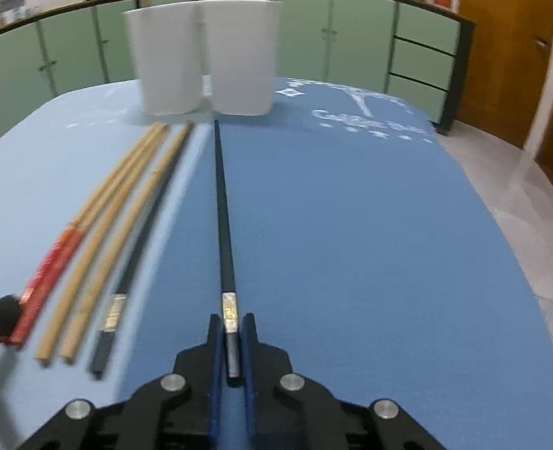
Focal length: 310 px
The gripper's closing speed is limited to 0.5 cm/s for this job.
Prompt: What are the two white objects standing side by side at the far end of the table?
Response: White cups

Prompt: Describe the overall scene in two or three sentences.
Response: A dark gripper reaches over a blue-covered table where several chopsticks lie, some light wooden and some black. Two white cups stand at the far end of the table. Behind it are pale green cabinets with dark trim and a brown wooden door.

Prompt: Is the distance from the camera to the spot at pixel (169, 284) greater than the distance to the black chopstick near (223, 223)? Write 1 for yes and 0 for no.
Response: 0

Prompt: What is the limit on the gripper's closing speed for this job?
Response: The gripper's closing speed is limited to 0.5 cm/s.

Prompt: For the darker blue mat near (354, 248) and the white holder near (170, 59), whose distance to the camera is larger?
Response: The white holder

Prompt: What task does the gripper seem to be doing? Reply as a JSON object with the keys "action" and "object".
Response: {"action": "pick up", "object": "chopstick"}

